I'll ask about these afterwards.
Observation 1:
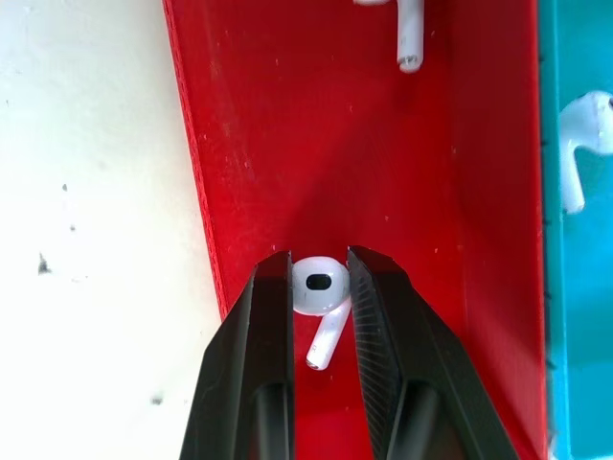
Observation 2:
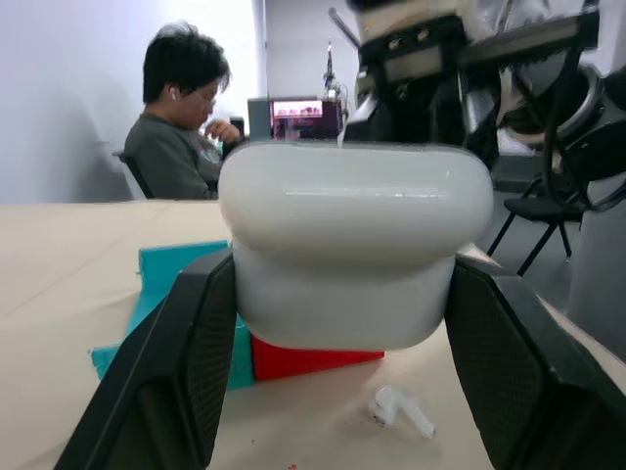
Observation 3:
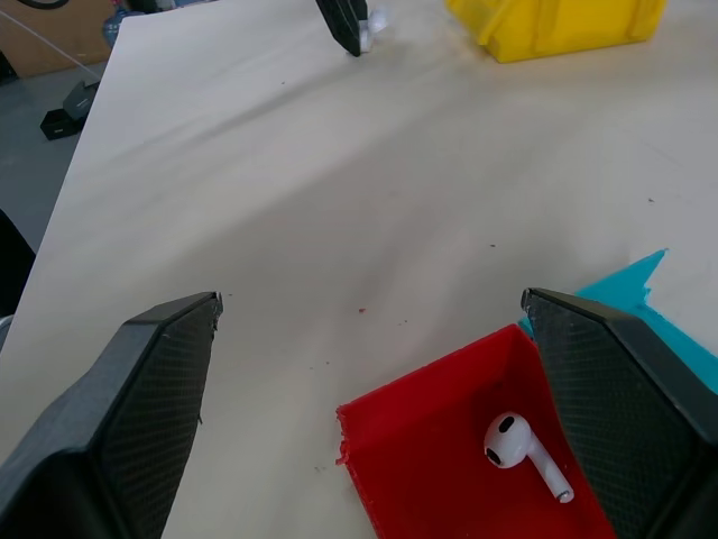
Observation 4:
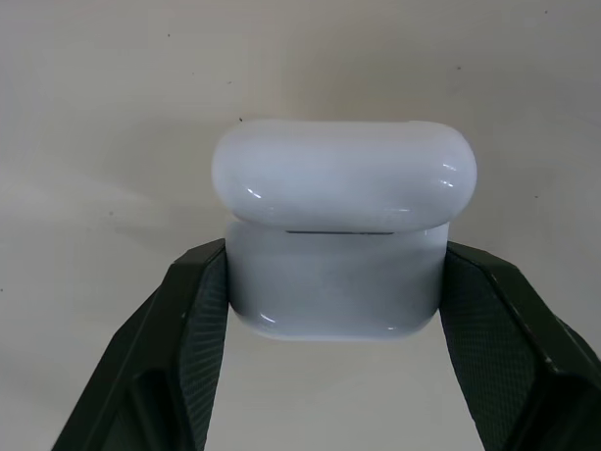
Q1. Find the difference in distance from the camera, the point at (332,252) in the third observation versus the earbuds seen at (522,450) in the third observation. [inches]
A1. Estimated 4.2 inches.

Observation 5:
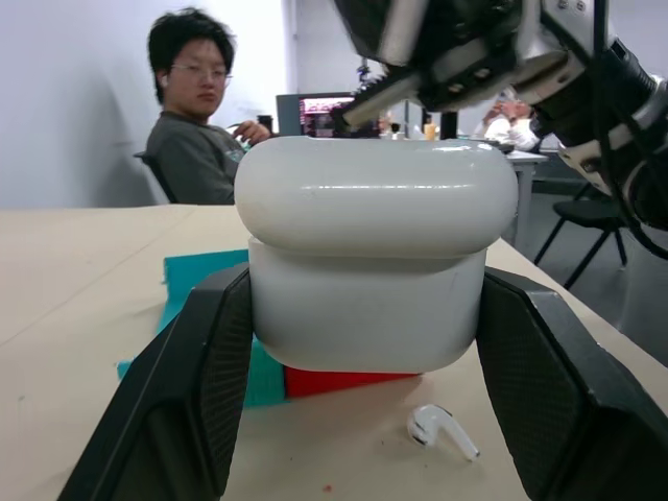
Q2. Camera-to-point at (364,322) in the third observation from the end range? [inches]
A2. That's 8.8 inches.

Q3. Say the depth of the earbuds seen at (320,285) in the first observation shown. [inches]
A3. Close to 3.8 inches.

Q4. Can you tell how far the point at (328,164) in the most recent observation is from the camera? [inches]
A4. Depth: 3.0 inches.

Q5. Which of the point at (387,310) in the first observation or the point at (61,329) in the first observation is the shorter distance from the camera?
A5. It's the point at (387,310) in the first observation.

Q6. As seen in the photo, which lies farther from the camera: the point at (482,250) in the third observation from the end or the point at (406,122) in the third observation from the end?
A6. The point at (406,122) in the third observation from the end, I'd say.

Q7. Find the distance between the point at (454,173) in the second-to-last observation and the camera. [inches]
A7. The point at (454,173) in the second-to-last observation sits about 2.8 inches away.

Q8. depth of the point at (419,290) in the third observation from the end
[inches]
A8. 9.1 inches, roughly.

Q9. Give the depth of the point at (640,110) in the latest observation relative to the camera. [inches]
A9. Somewhere near 10.4 inches.

